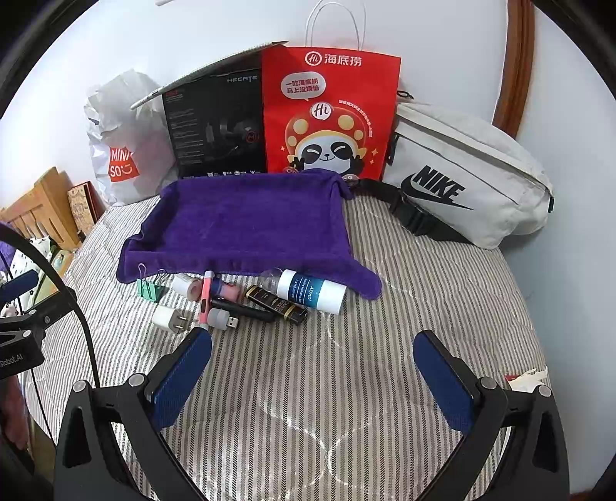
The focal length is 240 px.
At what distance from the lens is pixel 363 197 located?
0.44m

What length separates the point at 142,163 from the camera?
1.177 ft

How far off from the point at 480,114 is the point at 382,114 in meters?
0.28

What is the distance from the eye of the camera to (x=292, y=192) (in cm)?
42.1

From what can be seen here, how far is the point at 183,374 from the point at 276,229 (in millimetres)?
302

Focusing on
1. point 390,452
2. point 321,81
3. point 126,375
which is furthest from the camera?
point 321,81

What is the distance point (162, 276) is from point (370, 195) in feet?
1.31

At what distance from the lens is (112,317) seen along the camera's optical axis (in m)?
0.25

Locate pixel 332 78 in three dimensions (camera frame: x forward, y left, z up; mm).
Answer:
(304, -32, 301)

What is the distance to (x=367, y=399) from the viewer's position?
0.21 m

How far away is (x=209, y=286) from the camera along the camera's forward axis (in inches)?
10.95

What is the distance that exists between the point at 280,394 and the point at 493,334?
11.49 inches

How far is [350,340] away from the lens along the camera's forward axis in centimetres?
25.4

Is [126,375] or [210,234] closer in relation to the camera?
[126,375]

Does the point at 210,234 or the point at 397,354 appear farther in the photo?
the point at 210,234

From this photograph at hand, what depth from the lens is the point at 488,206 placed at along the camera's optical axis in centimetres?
30.3

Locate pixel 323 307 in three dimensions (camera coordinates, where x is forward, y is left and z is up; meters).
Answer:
(0.257, -0.012, -0.050)
